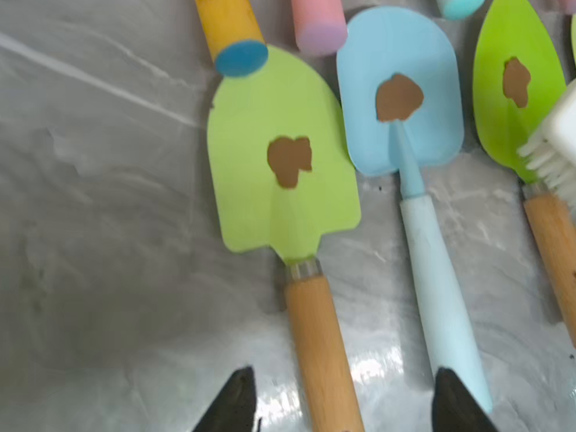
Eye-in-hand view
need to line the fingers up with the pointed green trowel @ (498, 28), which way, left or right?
right
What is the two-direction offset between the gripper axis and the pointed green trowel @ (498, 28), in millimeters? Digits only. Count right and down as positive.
(95, -55)
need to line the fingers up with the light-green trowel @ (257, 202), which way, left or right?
left
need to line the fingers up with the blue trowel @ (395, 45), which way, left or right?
right
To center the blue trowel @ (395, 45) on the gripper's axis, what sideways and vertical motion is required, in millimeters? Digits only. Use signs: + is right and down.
(30, -49)
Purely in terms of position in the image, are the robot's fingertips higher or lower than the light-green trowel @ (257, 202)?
lower
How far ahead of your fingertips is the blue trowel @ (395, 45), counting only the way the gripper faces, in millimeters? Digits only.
164
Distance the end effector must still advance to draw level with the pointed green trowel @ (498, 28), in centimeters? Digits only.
18.4
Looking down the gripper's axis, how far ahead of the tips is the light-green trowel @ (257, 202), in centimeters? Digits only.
10.5
